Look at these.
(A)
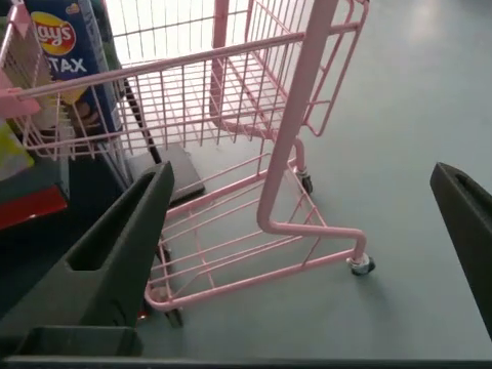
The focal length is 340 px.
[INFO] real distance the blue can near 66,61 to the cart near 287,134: 0.297 m
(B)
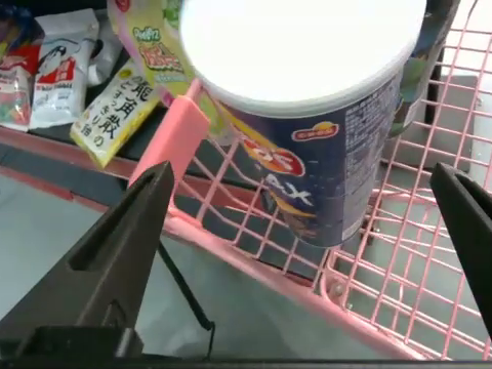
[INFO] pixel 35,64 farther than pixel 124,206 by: 0.570 m
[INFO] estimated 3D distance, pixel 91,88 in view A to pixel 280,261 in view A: 0.765 m
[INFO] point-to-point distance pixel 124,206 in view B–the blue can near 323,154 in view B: 0.062 m
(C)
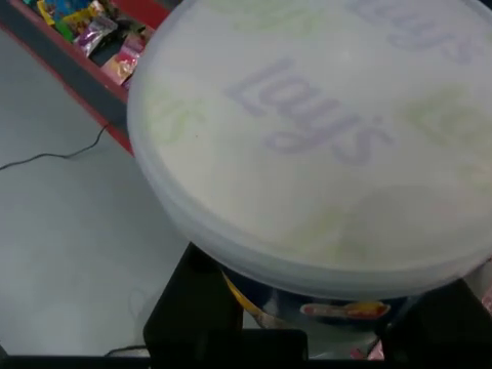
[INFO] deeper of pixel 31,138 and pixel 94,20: Pixel 31,138
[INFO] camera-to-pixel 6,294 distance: 1.295 m
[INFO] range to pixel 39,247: 1.353 m
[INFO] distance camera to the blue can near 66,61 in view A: 0.426 m
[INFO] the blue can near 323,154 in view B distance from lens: 0.107 m
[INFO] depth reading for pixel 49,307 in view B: 0.068 m
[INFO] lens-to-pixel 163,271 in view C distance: 1.232 m
